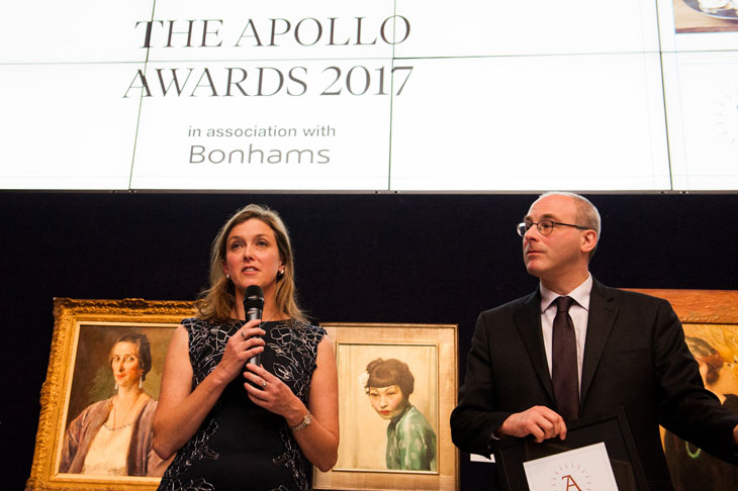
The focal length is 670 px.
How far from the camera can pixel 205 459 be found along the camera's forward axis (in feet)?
6.15

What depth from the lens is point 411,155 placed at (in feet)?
10.4

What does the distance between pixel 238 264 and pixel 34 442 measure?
1732 millimetres

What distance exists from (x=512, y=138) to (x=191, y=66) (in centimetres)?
164

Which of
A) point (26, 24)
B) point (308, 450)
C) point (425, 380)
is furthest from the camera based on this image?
point (26, 24)

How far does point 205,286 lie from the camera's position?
3.31 m

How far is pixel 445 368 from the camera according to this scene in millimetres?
3072

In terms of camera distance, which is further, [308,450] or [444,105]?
[444,105]

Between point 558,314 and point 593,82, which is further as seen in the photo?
point 593,82

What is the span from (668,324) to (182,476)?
153 centimetres

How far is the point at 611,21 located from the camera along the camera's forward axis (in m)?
3.29

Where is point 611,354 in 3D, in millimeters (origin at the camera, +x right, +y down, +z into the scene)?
(741, 333, 2059)

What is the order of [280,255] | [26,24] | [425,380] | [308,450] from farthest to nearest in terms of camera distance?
[26,24], [425,380], [280,255], [308,450]

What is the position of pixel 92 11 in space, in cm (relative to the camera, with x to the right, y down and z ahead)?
(-148, -126, 361)

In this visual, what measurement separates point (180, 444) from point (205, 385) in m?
0.20

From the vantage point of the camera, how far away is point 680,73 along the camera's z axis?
317 centimetres

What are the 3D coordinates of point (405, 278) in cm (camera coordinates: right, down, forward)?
(18, 16, 325)

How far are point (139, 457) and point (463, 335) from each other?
1581 mm

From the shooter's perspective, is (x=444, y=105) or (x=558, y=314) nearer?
(x=558, y=314)

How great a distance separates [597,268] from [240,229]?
1.76 meters

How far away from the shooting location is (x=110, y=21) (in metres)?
3.55

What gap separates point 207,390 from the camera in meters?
1.86

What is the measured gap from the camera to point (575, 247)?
2.29 meters
